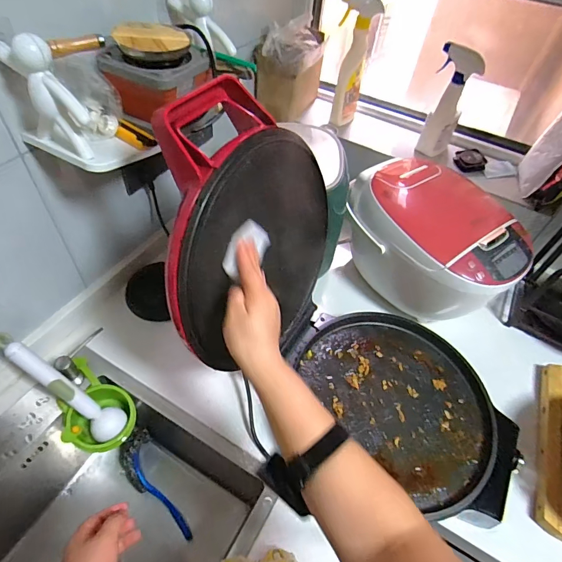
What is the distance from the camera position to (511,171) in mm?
900

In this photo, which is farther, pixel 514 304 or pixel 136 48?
pixel 514 304

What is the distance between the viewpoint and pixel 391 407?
63.1 cm

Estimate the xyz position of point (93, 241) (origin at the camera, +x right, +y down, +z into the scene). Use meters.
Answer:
(-0.346, -0.072, 0.695)

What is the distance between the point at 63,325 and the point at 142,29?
20.22 inches

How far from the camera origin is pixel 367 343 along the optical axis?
2.320ft

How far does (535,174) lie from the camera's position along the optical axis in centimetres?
83.8

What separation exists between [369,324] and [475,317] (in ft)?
0.918

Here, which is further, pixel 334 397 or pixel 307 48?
pixel 307 48

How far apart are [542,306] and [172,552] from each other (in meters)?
1.008

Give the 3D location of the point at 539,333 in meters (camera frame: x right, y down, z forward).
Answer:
(0.560, 0.114, 0.813)

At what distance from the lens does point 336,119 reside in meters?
0.944

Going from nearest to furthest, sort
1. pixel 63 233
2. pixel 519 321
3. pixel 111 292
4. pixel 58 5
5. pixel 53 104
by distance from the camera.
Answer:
1. pixel 53 104
2. pixel 58 5
3. pixel 63 233
4. pixel 111 292
5. pixel 519 321

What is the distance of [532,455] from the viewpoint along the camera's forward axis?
662mm

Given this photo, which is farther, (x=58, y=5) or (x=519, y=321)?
(x=519, y=321)

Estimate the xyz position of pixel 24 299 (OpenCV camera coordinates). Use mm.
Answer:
(-498, 36, 730)

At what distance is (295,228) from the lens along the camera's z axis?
56.6 cm

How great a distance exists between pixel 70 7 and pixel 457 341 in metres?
0.907

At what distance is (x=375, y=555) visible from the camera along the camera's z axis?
0.313 meters

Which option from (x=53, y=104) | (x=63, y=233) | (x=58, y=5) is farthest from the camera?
(x=63, y=233)

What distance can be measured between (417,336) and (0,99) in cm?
73.7

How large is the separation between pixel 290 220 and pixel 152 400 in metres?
0.403

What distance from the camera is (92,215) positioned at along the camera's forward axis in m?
0.665
